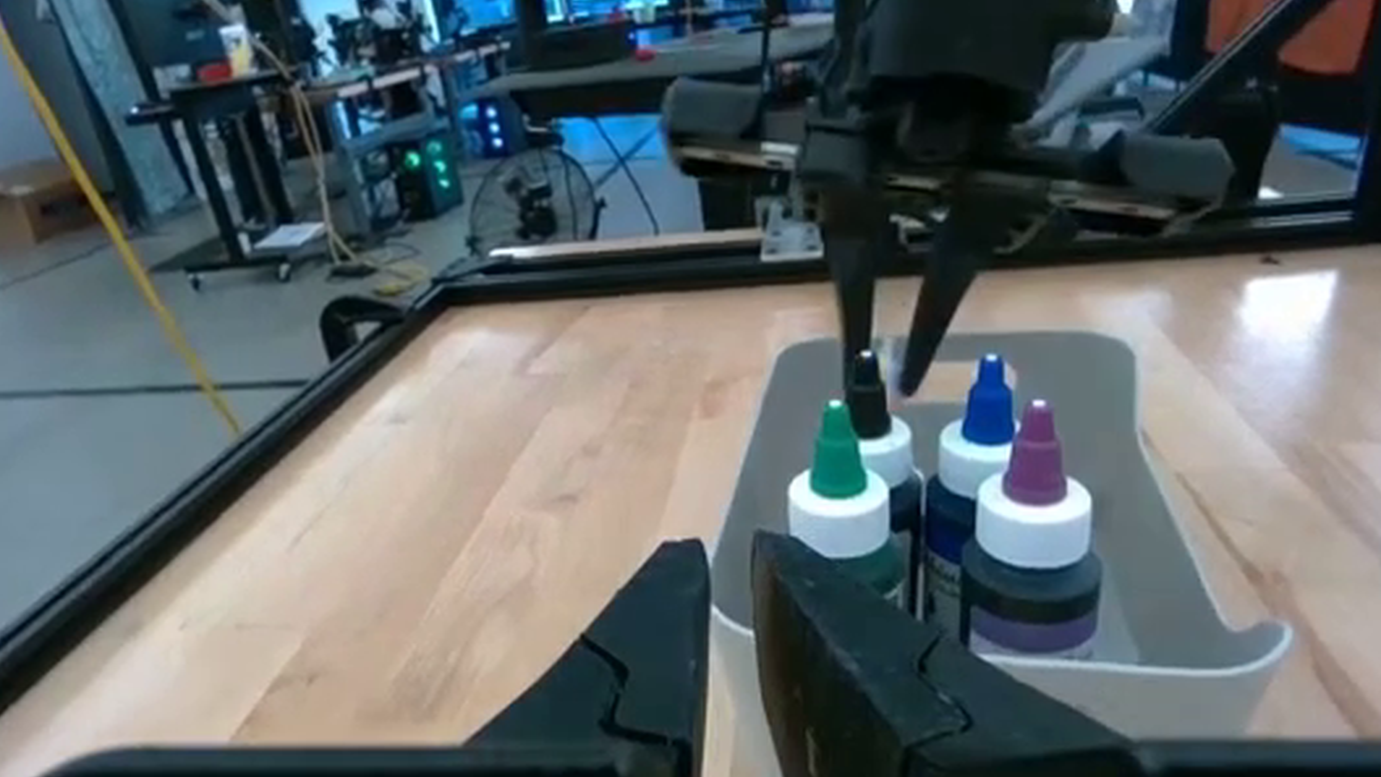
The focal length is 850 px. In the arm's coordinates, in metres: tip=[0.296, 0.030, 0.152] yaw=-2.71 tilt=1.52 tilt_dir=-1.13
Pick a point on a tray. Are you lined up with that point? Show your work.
Tray: at (1173, 684)
Going straight down, the gripper lands: below the image
Error right in the image: about 0.101 m
Error up in the image: about 0.058 m
Image right, in the arm's axes = (cos(yaw), sin(yaw)) = (cos(-2.71), sin(-2.71)) = (-0.908, -0.418)
Image up, in the arm's axes = (-sin(yaw), cos(yaw)) = (0.418, -0.908)
Move = error right * image right + error up * image up = 0.101 * (-0.908, -0.418) + 0.058 * (0.418, -0.908) = (-0.067, -0.095) m
New position = tip + move = (0.296, 0.030) + (-0.067, -0.095) = (0.229, -0.065) m
Distance to move = sqrt((-0.067)^2 + (-0.095)^2) = 0.116 m
Lined up (within 0.02 m)? 0.116 >= 0.02, so no
